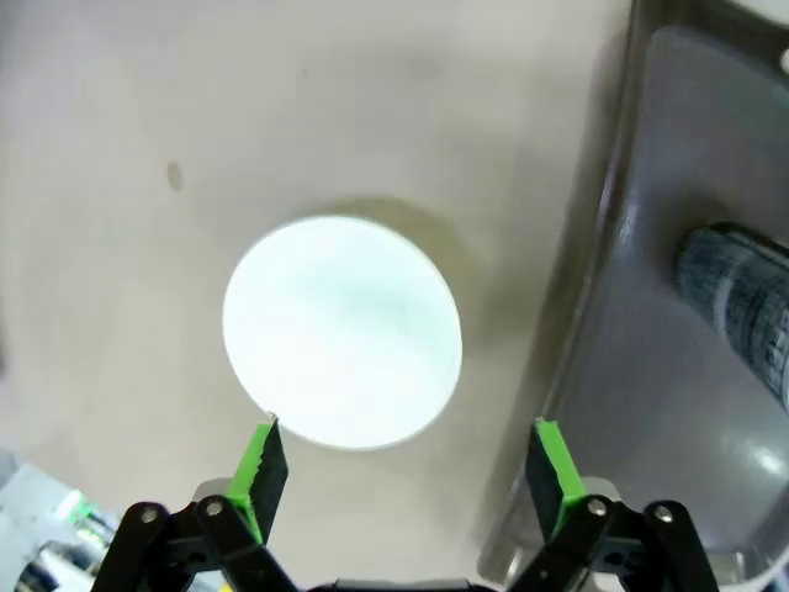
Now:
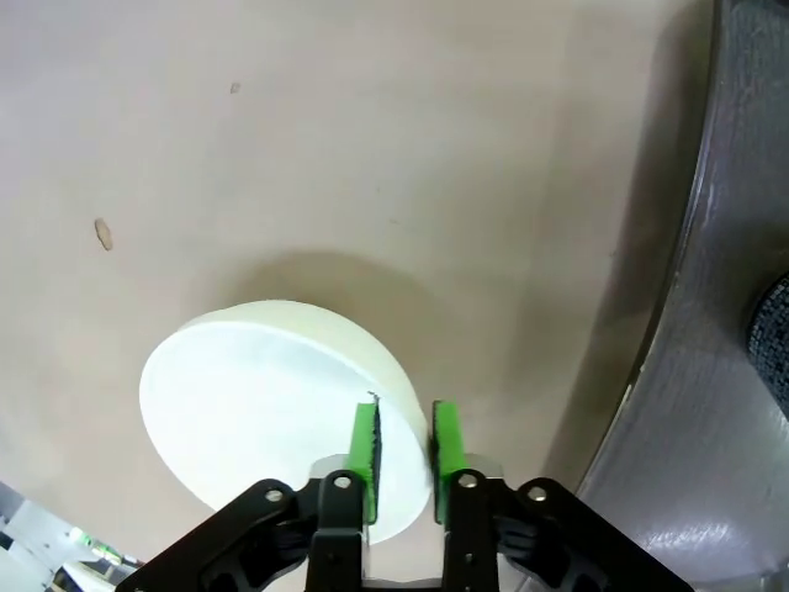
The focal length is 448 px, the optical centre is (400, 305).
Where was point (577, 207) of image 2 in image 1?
[540, 172]
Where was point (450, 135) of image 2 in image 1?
[453, 118]
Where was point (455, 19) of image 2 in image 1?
[461, 41]
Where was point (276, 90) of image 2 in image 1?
[335, 80]
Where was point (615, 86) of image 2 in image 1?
[567, 89]
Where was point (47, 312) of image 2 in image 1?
[102, 251]
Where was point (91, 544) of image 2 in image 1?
[78, 524]
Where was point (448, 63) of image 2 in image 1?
[454, 70]
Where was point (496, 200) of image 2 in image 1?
[483, 164]
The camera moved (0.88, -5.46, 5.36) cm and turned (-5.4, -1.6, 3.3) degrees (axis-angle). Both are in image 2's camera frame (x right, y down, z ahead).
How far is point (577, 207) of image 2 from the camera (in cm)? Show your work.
Same point in image 1: (540, 172)
Lens distortion: too large to triangulate
Estimated depth ≈ 14.1 cm
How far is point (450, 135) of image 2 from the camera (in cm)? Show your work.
Same point in image 1: (453, 118)
Lens distortion: too large to triangulate
Estimated depth ≈ 13.8 cm
